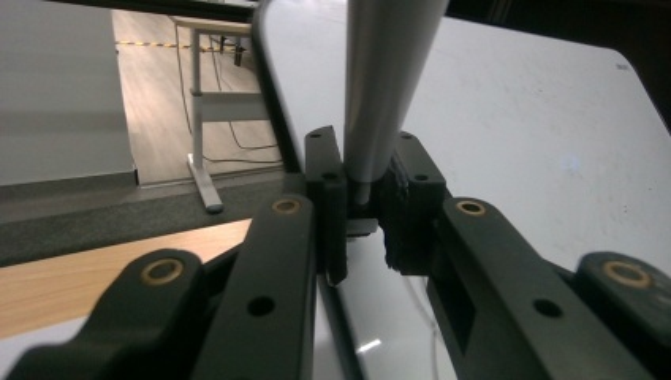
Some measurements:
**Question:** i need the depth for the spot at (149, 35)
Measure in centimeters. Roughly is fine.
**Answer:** approximately 285 cm

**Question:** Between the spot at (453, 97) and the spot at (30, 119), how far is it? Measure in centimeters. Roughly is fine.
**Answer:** approximately 134 cm

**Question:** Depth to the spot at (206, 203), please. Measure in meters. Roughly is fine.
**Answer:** approximately 1.33 m

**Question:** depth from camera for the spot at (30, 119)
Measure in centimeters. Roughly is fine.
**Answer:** approximately 105 cm

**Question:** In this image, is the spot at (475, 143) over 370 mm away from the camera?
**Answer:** nope

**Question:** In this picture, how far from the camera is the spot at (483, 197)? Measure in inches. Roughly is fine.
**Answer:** approximately 6 in

